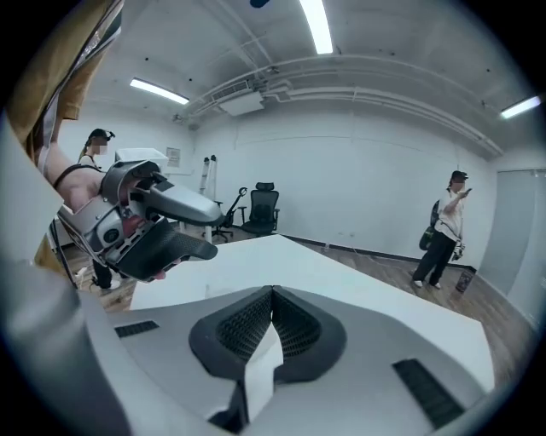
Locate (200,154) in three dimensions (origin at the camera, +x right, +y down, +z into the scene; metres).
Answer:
(-2.212, -2.069, 3.346)

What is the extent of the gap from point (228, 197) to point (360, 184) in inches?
115.84

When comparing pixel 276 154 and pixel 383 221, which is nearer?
pixel 383 221

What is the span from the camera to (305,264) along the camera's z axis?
44.7cm

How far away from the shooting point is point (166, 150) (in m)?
2.697

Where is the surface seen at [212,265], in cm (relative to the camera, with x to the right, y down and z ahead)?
(-21.7, 15.2, 42.2)

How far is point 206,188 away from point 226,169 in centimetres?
75.8

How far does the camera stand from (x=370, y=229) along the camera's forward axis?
6.714ft

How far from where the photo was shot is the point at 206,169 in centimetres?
312.7

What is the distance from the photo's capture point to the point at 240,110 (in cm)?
225.7

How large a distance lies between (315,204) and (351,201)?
2.174 ft

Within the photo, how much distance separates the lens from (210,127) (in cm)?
304.0

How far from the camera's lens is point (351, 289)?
0.322 meters

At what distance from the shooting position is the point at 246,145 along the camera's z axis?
2.711 meters

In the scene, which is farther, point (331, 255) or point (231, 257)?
point (331, 255)

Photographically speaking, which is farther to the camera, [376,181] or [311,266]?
[376,181]

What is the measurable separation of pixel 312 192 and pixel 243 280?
7.509 feet
